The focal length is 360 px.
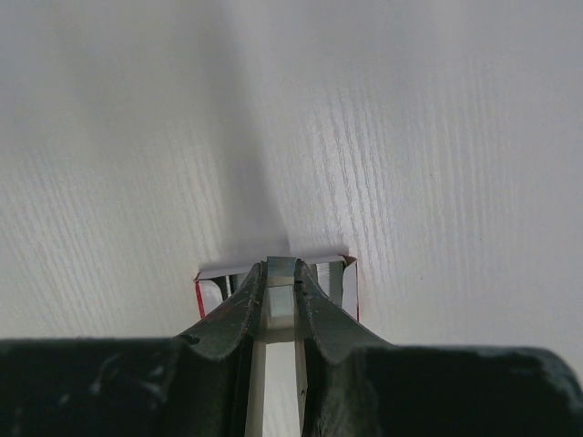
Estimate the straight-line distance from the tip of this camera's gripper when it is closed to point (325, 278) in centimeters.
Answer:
2.4

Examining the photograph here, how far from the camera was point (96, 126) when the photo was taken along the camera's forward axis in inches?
5.64

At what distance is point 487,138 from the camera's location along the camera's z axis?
0.517ft

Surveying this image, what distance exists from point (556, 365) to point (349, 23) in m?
0.14

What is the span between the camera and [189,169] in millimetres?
151

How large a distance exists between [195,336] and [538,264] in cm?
17.8

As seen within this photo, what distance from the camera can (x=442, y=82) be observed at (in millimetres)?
149

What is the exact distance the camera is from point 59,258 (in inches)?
6.21

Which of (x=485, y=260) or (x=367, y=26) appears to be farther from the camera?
(x=485, y=260)

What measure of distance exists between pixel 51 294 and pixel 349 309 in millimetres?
138

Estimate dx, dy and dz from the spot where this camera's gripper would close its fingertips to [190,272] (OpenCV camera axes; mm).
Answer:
(-43, 3, 16)

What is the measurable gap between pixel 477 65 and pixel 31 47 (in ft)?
0.58

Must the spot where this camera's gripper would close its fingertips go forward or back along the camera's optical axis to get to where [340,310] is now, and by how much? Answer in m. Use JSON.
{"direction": "back", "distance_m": 0.054}

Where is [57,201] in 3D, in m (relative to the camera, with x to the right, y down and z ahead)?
(-0.100, -0.008, 0.151)

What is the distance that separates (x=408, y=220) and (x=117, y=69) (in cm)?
13.9

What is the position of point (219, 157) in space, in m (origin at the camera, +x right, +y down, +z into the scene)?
(-0.031, -0.027, 0.151)

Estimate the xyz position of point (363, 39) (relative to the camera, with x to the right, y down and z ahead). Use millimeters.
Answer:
(29, -73, 142)

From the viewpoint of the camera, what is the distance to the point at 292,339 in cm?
17.1

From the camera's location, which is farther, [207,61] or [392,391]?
[207,61]

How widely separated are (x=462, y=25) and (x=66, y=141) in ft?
0.55

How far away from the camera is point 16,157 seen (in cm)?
14.4

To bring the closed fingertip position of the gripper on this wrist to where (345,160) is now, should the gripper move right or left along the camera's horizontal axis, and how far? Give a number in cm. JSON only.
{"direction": "right", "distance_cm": 2.7}

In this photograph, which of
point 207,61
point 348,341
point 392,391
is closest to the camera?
point 392,391

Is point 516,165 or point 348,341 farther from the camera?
point 516,165

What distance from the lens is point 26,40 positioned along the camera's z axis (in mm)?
133

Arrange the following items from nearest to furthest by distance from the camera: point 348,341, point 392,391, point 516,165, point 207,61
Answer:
1. point 392,391
2. point 348,341
3. point 207,61
4. point 516,165

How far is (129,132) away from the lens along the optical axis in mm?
145
